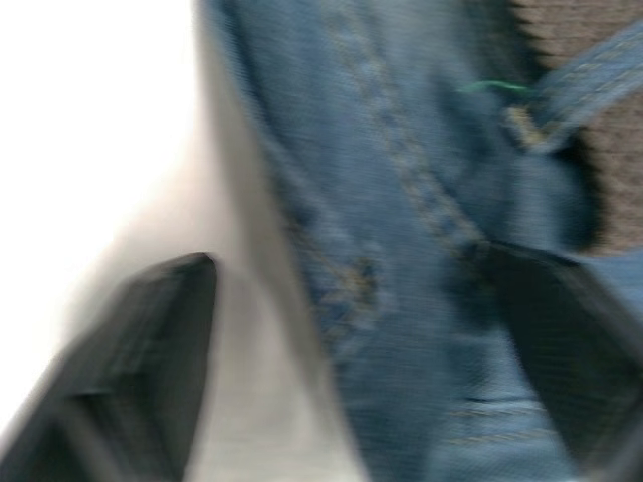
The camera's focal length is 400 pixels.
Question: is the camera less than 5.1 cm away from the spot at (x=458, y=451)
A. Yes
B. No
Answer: B

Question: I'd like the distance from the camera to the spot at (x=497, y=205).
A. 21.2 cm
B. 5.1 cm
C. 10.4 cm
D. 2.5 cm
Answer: C

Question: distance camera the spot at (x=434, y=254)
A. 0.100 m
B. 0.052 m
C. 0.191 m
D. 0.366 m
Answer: A

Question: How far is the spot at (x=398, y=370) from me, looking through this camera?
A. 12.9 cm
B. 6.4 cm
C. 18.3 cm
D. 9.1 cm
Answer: D

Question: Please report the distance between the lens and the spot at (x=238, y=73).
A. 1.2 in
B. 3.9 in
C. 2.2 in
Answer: B

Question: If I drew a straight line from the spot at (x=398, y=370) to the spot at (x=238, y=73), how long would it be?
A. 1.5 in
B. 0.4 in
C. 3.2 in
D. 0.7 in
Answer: C

